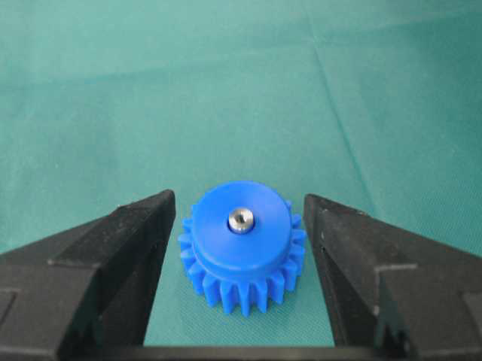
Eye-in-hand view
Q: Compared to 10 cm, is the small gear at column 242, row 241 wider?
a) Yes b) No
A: b
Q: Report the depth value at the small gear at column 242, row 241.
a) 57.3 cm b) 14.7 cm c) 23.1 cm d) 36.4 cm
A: c
